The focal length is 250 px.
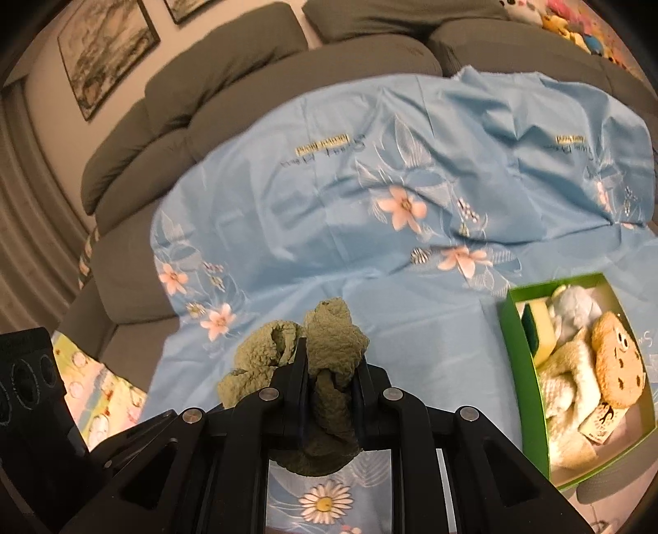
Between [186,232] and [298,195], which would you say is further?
[186,232]

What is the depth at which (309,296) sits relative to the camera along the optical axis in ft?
1.722

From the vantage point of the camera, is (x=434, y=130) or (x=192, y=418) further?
(x=434, y=130)

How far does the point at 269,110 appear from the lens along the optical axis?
0.481 meters

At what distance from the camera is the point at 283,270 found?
531 millimetres

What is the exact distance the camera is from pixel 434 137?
350 mm

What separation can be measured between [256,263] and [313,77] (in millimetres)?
453

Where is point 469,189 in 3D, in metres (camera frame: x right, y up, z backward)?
(0.250, 0.160, -0.377)

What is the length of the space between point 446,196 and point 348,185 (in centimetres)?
17.3

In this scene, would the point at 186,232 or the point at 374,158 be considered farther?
the point at 186,232

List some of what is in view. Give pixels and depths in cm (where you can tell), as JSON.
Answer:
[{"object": "grey sofa", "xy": [247, 82], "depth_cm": 48.7}, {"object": "patterned blanket", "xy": [103, 394]}, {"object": "green box", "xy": [522, 370], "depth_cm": 22.3}, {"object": "sheet", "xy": [329, 206], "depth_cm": 45.0}, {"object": "cloth", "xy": [333, 341], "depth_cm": 10.0}, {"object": "tan plush toy", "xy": [619, 362]}]

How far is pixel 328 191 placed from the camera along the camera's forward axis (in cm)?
43.7

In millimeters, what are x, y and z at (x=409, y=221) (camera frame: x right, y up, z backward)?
(145, 106, -426)

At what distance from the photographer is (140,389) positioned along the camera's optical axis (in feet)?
1.589

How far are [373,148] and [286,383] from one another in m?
0.415

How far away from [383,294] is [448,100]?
0.378 meters

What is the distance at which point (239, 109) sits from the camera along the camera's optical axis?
500mm

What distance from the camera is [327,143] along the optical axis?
42.0cm
